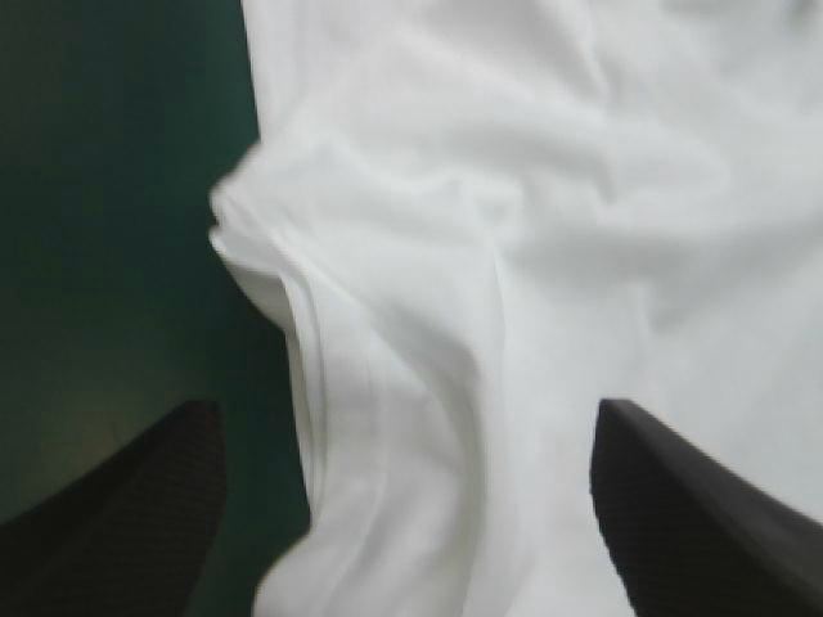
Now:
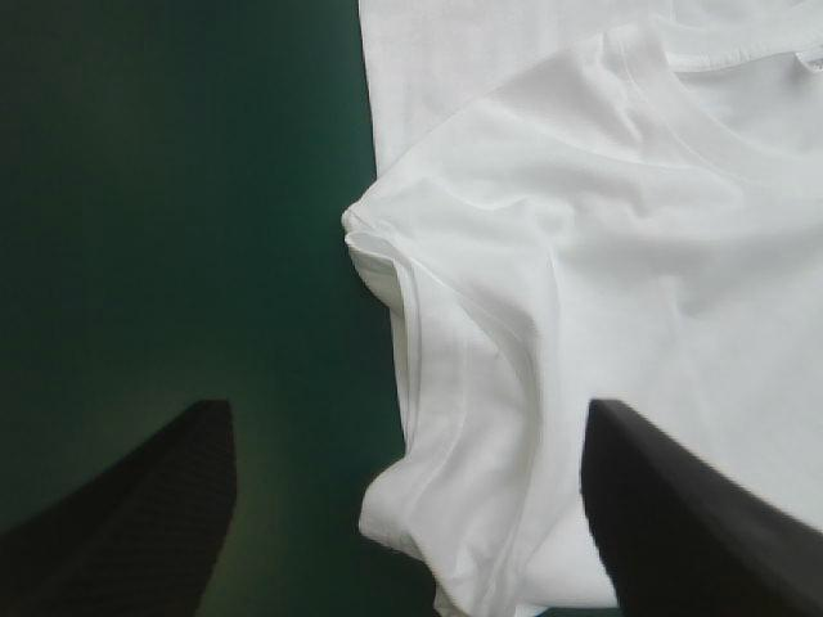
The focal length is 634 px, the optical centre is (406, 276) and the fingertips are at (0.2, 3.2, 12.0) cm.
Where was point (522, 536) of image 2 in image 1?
out of view
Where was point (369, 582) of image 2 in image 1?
out of view
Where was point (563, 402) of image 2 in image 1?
[510, 455]
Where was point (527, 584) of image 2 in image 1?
out of view
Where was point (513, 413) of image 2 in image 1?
[447, 474]
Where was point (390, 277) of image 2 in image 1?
[279, 293]
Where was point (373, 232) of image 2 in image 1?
[255, 226]
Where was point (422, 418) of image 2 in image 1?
[331, 480]
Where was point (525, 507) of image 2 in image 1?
[468, 594]
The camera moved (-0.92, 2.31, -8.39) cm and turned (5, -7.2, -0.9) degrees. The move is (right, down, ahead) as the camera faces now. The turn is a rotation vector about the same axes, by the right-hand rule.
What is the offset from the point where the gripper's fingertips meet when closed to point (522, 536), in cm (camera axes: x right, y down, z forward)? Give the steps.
Match in image 1: out of view, so can't triangulate
Depth ≈ 26.6 cm
Right of the camera = (x - centre x) * depth / focal length = (522 - 406) * 26.6 / 634 = 4.9 cm
Down from the camera = (y - centre y) * depth / focal length = (536 - 276) * 26.6 / 634 = 10.9 cm
Offset = (right, down, depth) - fingertips = (4.9, 10.9, 26.6) - (0.2, 3.2, 12.0) = (4.7, 7.7, 14.6) cm
Between the fingers? no
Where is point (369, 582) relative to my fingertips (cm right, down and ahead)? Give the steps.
Match in image 1: out of view, so can't triangulate
Depth ≈ 30.6 cm
Right of the camera ≈ -1.7 cm
Down from the camera ≈ 14.6 cm
Offset = (right, down, depth) - fingertips = (-1.7, 14.6, 30.6) - (0.2, 3.2, 12.0) = (-1.9, 11.4, 18.6) cm
Between the fingers? no
